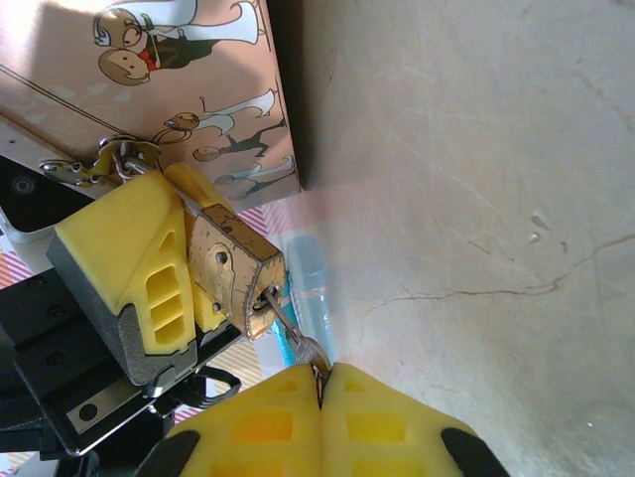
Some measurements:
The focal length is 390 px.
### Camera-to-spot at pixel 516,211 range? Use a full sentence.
In this image, the depth of the spot at pixel 516,211 is roughly 6.6 centimeters.

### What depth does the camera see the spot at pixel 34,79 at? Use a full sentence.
In this image, the depth of the spot at pixel 34,79 is roughly 9.5 centimeters.

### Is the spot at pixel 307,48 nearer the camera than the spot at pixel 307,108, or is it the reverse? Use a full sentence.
Checking the spot at pixel 307,48 against the spot at pixel 307,108, the one with less depth is the spot at pixel 307,48.

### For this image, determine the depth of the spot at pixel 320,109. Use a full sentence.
The spot at pixel 320,109 is at a depth of 16.2 centimeters.

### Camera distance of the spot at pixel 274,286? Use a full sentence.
Looking through the camera, the spot at pixel 274,286 is about 10.8 centimeters away.

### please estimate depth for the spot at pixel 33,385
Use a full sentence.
Along the camera's viewing axis, the spot at pixel 33,385 is 13.6 centimeters out.

